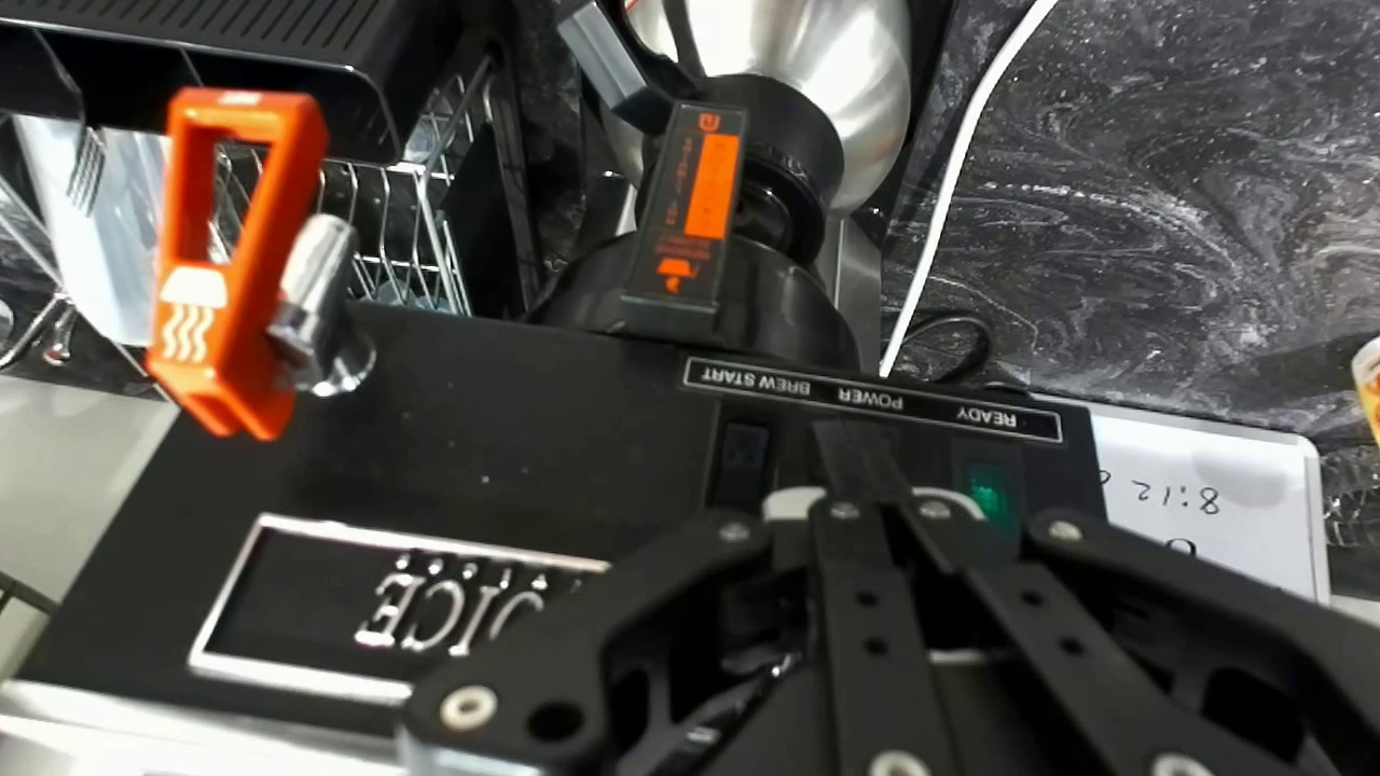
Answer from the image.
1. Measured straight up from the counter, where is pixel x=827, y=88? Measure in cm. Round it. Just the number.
13
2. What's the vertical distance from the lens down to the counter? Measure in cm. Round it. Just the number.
46
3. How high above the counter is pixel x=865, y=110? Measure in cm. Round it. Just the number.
12
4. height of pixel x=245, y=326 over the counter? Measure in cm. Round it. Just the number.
38
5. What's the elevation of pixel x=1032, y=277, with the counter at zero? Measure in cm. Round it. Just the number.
0
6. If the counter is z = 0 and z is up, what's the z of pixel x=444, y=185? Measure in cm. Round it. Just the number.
12
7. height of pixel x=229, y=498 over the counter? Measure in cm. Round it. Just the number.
40
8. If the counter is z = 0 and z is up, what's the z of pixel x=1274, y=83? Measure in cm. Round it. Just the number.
0
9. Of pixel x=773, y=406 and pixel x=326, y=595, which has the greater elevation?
pixel x=326, y=595
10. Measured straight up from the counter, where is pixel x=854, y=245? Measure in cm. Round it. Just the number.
6
